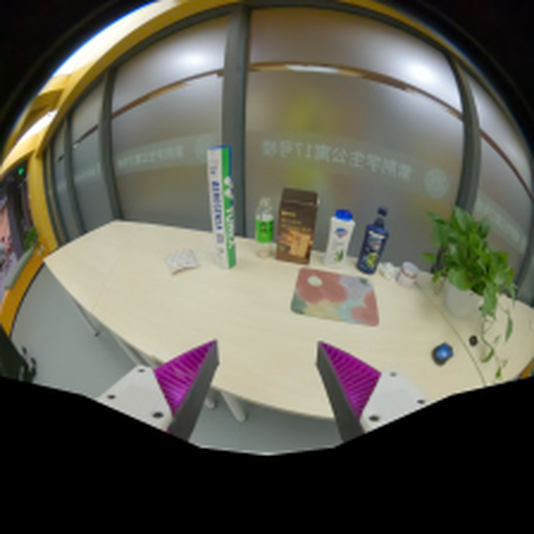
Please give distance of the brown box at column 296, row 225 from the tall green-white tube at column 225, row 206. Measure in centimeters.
About 22.8 cm.
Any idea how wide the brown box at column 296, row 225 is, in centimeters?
roughly 10.5 cm
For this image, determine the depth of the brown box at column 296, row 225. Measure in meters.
I'd say 0.640 m.
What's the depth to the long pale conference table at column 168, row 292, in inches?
23.2 in or so.
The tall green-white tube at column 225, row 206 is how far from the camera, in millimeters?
The tall green-white tube at column 225, row 206 sits about 562 mm away.
